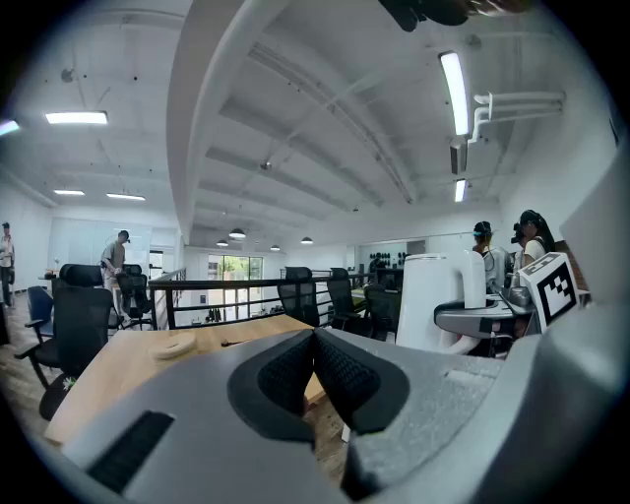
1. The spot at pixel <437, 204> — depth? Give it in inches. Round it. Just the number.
163
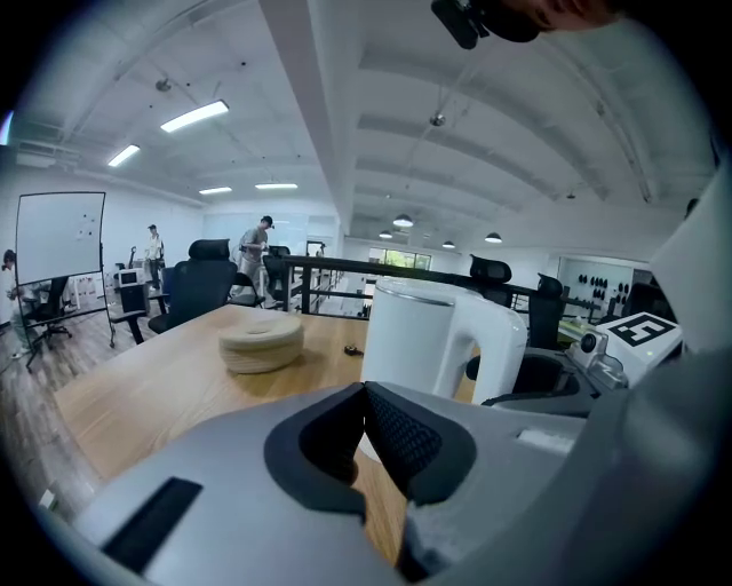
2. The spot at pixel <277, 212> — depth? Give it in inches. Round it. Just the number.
189
